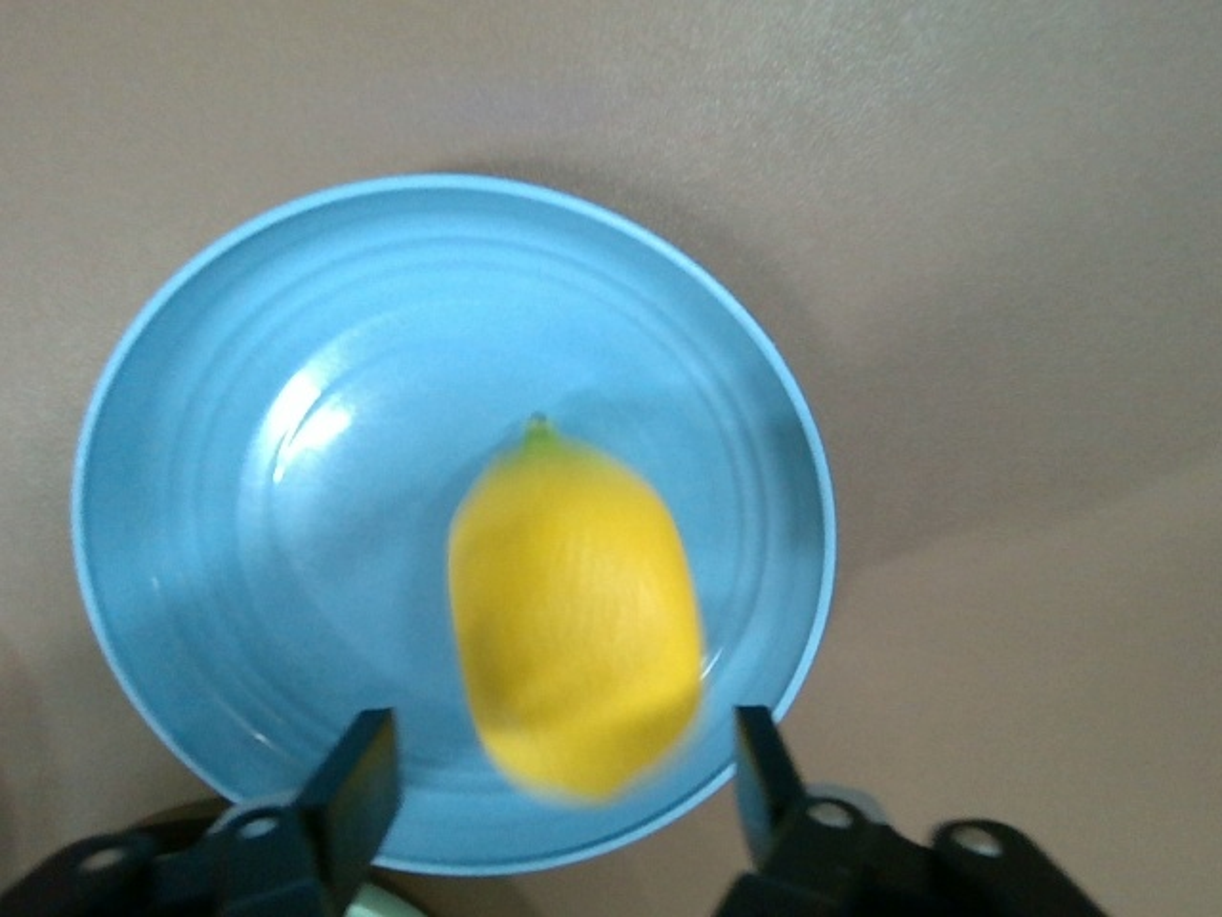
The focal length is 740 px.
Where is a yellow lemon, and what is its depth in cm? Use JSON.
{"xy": [573, 640], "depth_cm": 18.0}
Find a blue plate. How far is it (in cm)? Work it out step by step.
Position in the image: (230, 478)
Edge pixels: (106, 369), (806, 674)
Apparent size = √((806 - 106)² + (674 - 369)²) = 764 px
Real size ≈ 20.4 cm
Depth = focal length × real size / apparent size = 740 × 20.4 / 764 = 19.8 cm
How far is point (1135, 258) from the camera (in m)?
0.211
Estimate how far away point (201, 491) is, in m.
0.210
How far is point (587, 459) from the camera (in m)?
0.201
